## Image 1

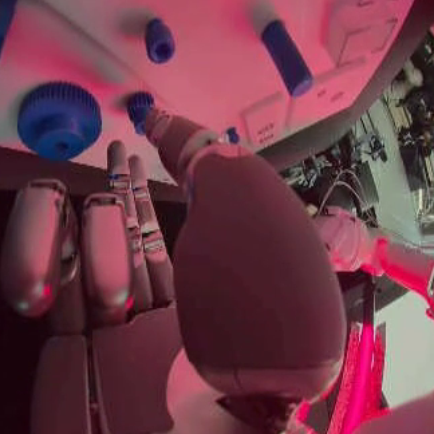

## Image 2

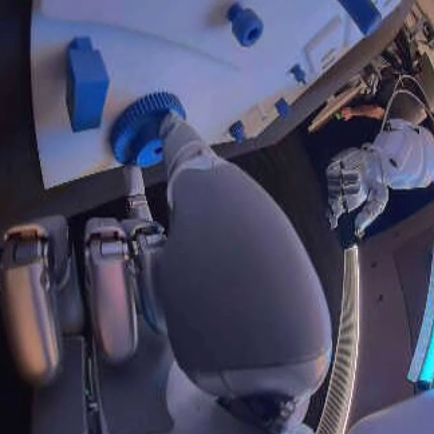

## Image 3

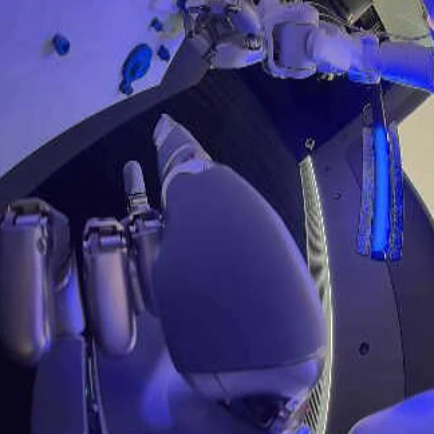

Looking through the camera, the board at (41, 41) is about 7.0cm away.
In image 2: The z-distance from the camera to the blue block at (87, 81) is 4.1cm.
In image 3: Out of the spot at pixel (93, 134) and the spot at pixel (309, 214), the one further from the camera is the spot at pixel (309, 214).
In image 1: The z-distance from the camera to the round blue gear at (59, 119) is 7.6cm.
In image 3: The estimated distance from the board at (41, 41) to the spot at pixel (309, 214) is 262.7cm.
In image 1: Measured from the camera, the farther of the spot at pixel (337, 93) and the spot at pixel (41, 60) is the spot at pixel (337, 93).
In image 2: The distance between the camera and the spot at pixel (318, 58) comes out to 17.7cm.
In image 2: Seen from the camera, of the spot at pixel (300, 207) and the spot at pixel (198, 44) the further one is the spot at pixel (300, 207).
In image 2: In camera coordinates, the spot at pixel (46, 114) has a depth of 5.4cm.
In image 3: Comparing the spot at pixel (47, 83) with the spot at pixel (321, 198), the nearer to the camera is the spot at pixel (47, 83).
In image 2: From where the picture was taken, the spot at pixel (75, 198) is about 15.3cm away.
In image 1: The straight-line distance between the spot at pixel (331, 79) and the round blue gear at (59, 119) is 27.0cm.
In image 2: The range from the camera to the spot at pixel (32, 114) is 5.5cm.
